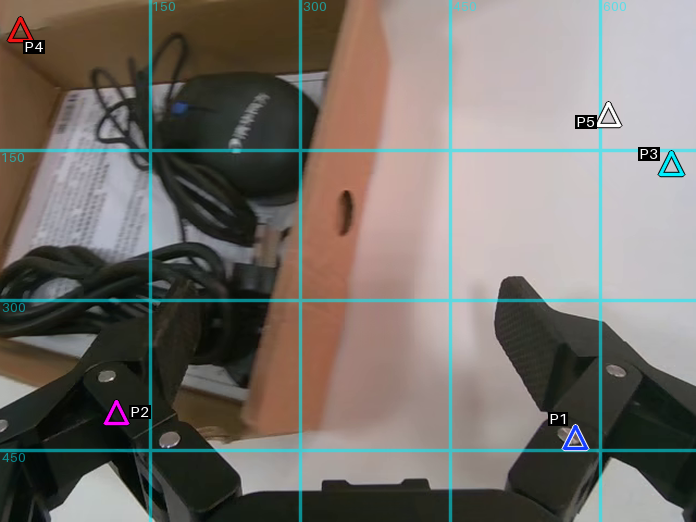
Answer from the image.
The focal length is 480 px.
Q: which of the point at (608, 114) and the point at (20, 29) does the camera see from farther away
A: The point at (20, 29).
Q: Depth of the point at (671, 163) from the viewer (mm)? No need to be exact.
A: Approximately 182 millimeters.
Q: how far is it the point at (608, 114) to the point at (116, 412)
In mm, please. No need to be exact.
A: Approximately 201 millimeters.
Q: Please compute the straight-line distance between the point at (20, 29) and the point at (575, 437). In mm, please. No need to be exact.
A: Approximately 328 millimeters.
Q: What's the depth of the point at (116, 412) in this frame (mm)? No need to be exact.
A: Approximately 85 millimeters.
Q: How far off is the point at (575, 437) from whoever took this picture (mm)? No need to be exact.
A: Approximately 81 millimeters.
